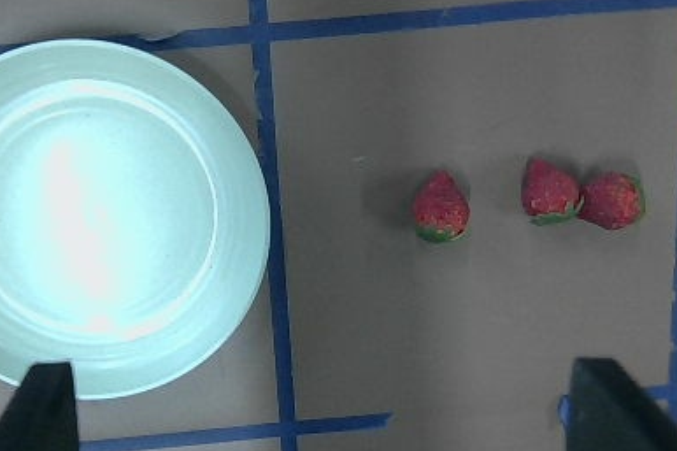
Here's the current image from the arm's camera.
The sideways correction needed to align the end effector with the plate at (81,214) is 11.7 centimeters to the left.
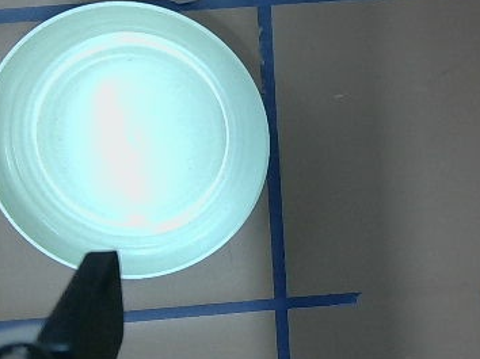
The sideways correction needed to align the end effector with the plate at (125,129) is 11.7 centimeters to the left.
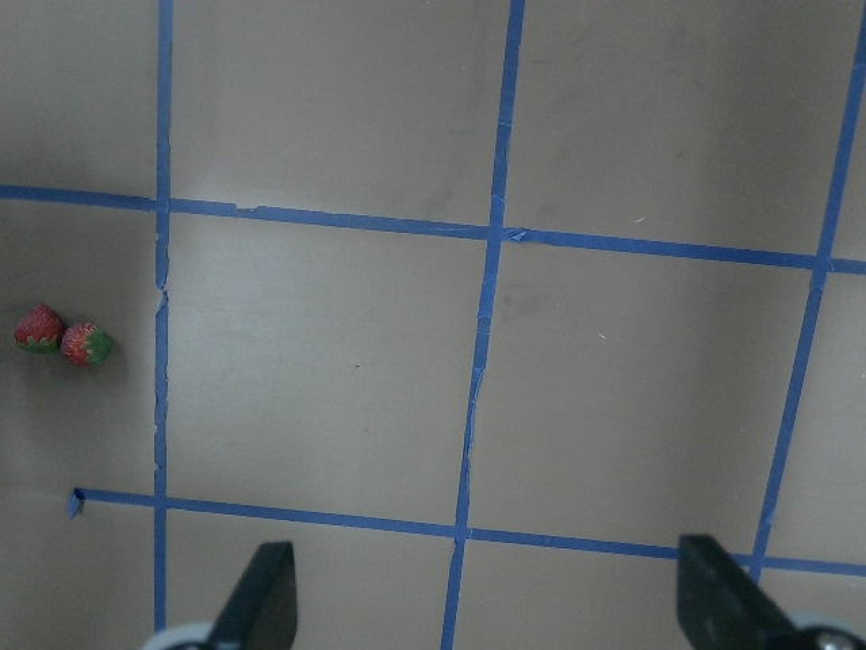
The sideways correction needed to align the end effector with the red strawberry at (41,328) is 30.3 centimeters to the left.
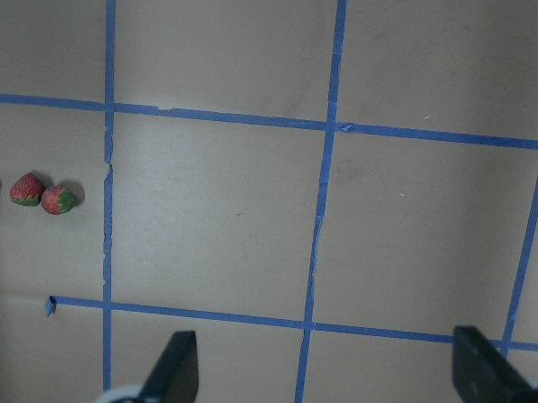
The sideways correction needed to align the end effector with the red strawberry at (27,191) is 30.4 centimeters to the left.
